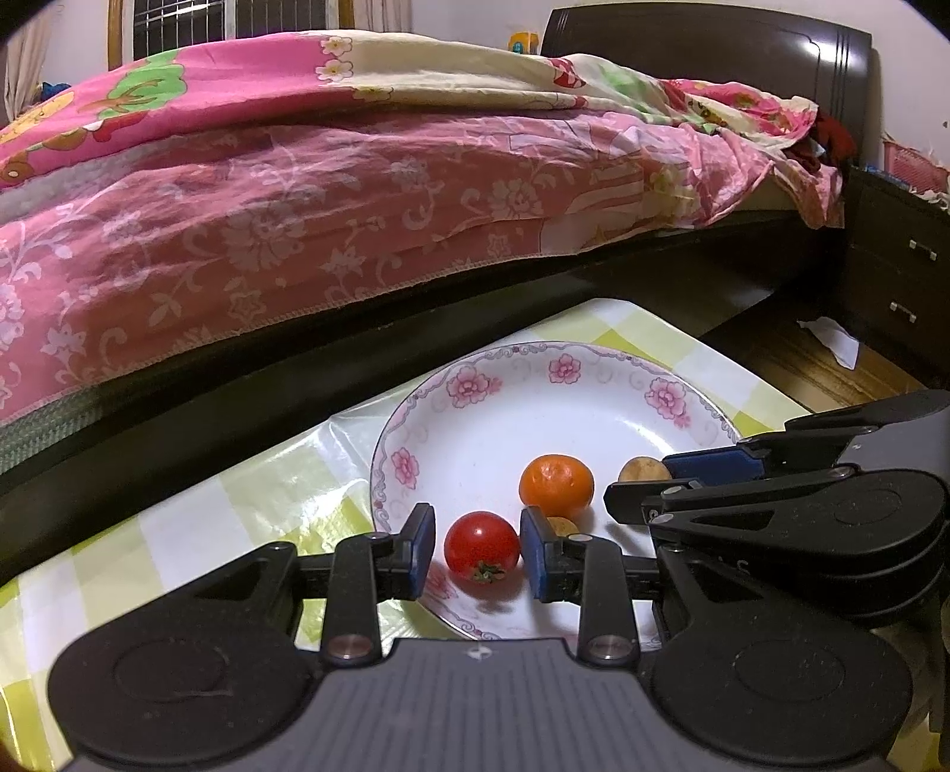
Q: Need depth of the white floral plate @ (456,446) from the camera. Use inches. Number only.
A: 9.0
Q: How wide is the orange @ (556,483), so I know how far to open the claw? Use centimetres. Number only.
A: 3.3
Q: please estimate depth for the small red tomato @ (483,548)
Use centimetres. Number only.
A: 15.9
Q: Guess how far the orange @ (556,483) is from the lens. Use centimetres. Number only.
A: 18.4
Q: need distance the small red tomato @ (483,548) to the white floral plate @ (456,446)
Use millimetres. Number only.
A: 78
